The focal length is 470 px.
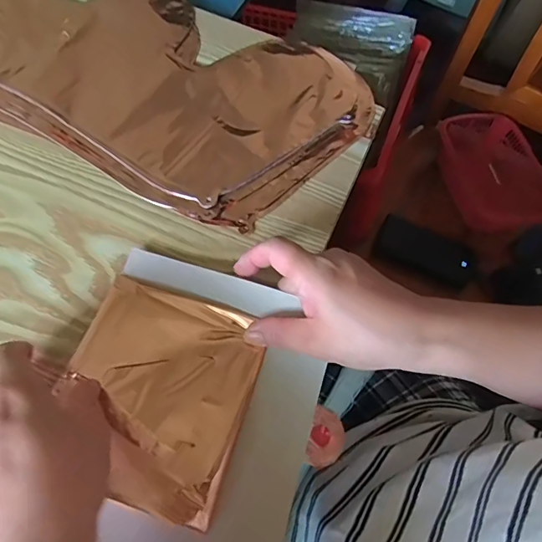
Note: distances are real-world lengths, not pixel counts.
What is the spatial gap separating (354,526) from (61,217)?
320 millimetres

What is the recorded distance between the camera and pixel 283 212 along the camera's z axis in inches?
15.36

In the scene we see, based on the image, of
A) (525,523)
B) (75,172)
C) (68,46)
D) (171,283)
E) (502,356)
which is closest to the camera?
(525,523)

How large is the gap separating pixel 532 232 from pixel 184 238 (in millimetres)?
683

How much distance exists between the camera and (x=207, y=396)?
1.024 ft

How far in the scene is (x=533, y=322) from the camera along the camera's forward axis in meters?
0.301

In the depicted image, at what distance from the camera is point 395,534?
1.005 feet

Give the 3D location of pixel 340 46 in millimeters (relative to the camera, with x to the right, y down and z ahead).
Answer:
(120, -384, 804)

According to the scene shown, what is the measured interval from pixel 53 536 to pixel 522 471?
0.782ft

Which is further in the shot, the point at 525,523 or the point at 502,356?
the point at 502,356

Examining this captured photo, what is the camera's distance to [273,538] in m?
0.293

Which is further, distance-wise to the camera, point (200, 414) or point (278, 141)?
point (278, 141)

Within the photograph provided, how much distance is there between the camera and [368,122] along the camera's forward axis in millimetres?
437

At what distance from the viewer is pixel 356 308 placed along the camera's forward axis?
0.937 feet

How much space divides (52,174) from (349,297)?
271 millimetres

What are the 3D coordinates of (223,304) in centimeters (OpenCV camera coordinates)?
(-3.4, 2.4, 34.1)

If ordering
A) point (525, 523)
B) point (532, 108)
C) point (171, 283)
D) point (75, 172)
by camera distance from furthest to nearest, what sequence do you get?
point (532, 108) → point (75, 172) → point (171, 283) → point (525, 523)

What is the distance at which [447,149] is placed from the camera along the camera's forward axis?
30.55 inches

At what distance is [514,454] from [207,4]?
0.553 m

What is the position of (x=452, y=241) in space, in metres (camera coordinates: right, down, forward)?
(0.297, -0.048, 0.766)

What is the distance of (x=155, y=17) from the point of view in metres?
0.481

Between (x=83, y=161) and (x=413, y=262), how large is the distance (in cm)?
53.1

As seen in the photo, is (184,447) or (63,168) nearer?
(184,447)
